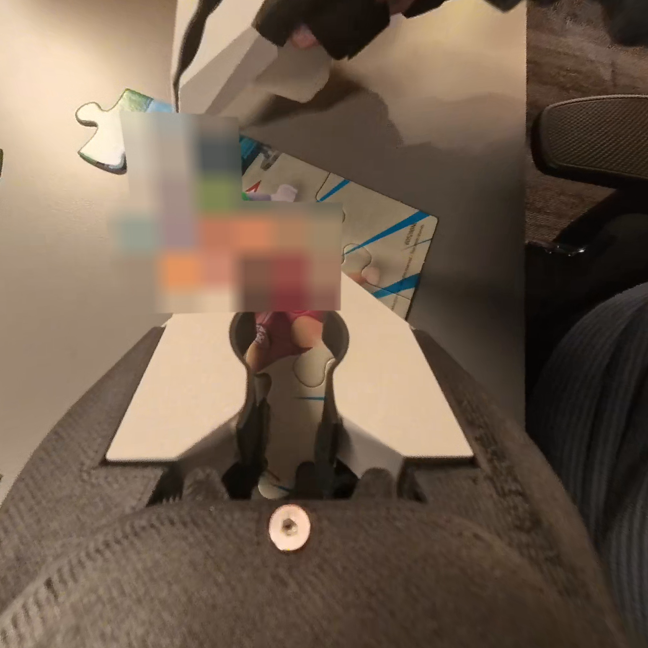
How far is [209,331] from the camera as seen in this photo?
0.092 metres

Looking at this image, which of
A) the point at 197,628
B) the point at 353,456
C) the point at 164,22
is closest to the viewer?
the point at 197,628

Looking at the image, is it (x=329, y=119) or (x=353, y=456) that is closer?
(x=353, y=456)

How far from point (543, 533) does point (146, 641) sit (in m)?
0.058

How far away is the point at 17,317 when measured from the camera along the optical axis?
0.416ft

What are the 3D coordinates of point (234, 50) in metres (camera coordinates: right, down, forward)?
(-0.033, -0.101, 0.112)

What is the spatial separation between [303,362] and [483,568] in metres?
0.102

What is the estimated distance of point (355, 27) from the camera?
0.117 m

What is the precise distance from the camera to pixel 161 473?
0.199 feet

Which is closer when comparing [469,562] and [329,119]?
[469,562]

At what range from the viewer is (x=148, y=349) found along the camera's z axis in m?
0.084

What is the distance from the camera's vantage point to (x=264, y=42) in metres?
0.109

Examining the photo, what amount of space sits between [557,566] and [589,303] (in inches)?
10.76

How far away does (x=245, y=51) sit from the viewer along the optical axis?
111 millimetres

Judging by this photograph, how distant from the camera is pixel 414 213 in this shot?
17.2cm

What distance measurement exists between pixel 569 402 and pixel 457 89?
192 millimetres

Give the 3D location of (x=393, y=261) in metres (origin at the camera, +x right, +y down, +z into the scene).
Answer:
(0.032, -0.032, 0.164)

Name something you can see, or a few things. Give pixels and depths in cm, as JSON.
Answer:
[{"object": "chair", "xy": [609, 139], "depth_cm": 29.5}, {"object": "puzzle", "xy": [383, 226], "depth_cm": 16.7}]
